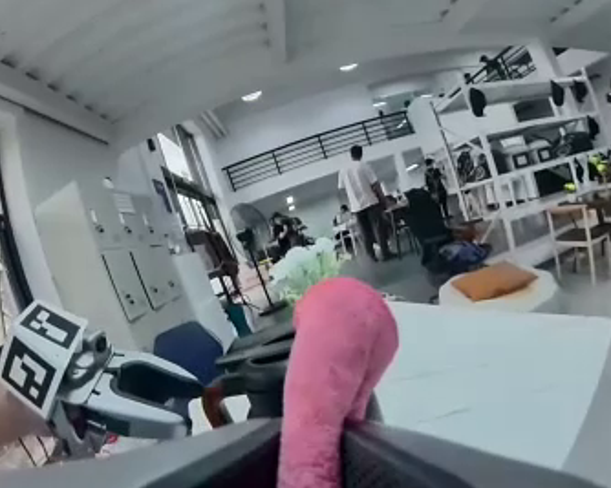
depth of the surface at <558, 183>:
178.5 inches
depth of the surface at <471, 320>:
22.8 inches
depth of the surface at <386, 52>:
101.9 inches
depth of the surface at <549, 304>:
54.4 inches
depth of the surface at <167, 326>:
70.1 inches
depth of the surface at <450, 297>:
74.7 inches
